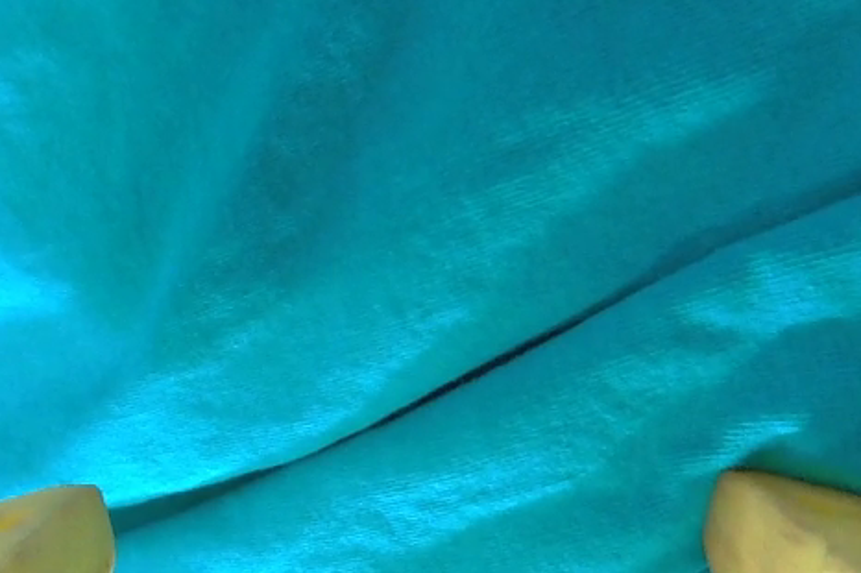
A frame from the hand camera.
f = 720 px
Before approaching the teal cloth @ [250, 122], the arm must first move 2 centimeters to the left and 4 centimeters up.
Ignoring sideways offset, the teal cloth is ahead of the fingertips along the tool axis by 3 centimeters.
